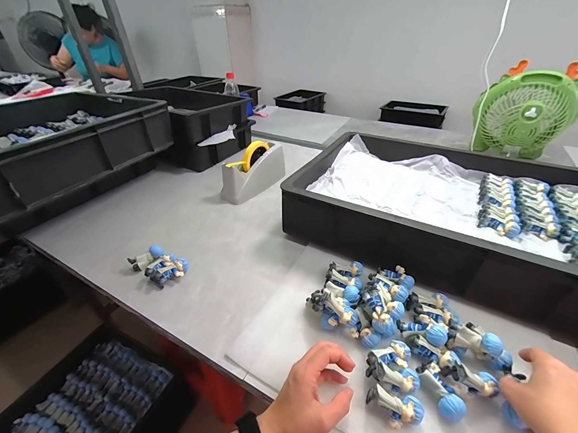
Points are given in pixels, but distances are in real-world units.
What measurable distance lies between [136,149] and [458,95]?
2.168 metres

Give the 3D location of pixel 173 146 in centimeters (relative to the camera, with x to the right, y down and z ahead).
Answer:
(-34.6, -20.8, 79.7)

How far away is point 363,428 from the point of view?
1.028 feet

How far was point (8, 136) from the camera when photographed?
0.702 meters

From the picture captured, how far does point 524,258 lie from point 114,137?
2.626 ft

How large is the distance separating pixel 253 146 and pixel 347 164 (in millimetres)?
254

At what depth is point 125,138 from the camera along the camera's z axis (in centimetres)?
63.9

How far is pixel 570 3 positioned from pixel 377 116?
3.791 feet

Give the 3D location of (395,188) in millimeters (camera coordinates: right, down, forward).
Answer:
(253, -66, 636)

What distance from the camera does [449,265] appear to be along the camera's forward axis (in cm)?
42.7

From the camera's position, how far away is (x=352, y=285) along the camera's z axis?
1.468ft

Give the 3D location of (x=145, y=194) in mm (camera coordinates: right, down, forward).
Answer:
(-422, -66, 788)

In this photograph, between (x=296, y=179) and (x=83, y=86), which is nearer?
(x=296, y=179)

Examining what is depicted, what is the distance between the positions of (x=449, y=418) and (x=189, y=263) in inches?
18.20

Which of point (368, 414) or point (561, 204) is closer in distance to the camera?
point (368, 414)

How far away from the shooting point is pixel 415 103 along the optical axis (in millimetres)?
2173

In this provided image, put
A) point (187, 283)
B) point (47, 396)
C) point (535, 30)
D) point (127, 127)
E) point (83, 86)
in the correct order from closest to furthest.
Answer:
point (187, 283) < point (127, 127) < point (47, 396) < point (535, 30) < point (83, 86)

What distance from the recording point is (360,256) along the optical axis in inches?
19.72

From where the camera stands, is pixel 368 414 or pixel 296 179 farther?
pixel 296 179

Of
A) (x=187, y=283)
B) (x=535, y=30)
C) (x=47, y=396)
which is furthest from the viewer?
(x=535, y=30)

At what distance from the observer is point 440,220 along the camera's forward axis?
1.758ft

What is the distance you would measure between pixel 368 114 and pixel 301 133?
1.530m

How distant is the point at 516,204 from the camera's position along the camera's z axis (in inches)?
21.62
